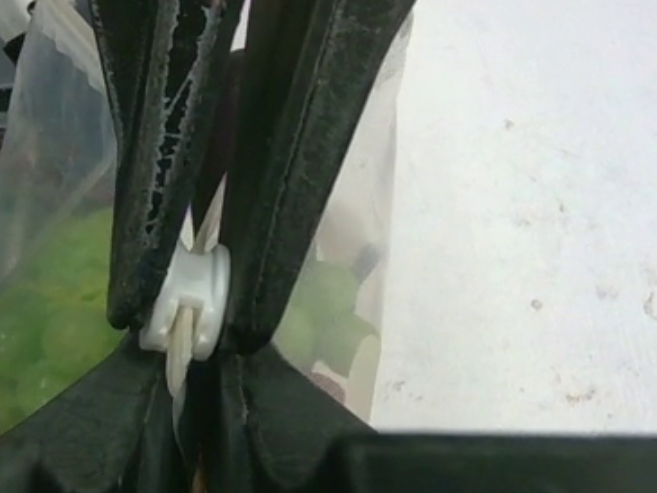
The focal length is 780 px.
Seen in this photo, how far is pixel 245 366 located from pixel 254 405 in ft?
0.044

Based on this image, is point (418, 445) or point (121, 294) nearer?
point (418, 445)

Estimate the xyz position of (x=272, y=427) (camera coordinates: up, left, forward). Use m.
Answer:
(-0.019, 0.006, 0.085)

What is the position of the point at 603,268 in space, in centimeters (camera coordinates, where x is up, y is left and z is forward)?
(-1.4, -17.8, 54.5)

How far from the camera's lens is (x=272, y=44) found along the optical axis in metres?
0.096

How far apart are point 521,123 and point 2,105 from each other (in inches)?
14.35

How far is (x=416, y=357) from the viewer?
0.489 m

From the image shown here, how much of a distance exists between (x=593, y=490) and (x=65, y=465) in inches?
1.98

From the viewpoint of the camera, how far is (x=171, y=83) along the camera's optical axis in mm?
87

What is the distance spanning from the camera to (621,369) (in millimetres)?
514

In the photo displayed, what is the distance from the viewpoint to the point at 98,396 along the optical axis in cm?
9.1

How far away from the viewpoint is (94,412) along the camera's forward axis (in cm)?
8.5

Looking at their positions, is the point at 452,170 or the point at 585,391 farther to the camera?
the point at 452,170

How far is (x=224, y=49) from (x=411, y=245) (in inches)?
17.35

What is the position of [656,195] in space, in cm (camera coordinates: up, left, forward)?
(3.6, -22.5, 58.0)

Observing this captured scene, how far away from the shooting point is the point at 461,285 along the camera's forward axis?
20.37 inches

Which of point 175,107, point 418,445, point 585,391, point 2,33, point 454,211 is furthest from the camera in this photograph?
point 454,211

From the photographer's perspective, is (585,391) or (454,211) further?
(454,211)

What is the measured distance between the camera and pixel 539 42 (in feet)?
2.046

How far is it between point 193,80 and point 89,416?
0.039m

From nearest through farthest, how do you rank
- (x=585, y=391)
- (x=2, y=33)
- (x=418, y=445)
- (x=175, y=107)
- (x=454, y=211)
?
(x=418, y=445) → (x=175, y=107) → (x=2, y=33) → (x=585, y=391) → (x=454, y=211)

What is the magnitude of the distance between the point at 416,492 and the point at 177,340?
70 millimetres

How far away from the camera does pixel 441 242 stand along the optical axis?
528 millimetres
